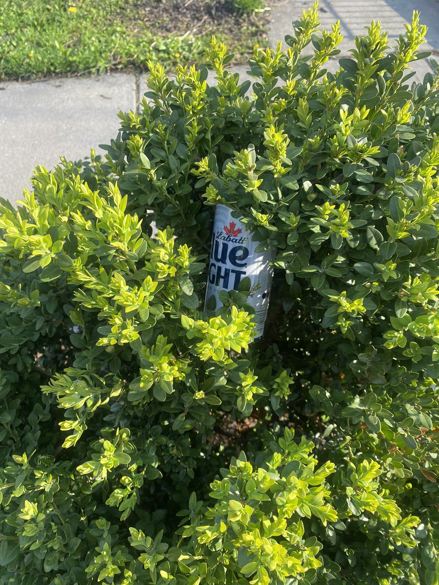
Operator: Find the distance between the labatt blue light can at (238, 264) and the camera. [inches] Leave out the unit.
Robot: 29.1
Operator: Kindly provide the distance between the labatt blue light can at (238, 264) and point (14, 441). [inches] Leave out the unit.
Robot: 12.7
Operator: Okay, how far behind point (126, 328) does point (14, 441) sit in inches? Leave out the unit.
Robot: 5.5
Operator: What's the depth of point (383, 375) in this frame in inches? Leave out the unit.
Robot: 27.8
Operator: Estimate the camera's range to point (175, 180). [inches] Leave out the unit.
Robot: 29.1
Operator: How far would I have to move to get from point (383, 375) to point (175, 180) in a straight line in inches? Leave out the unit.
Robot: 12.0
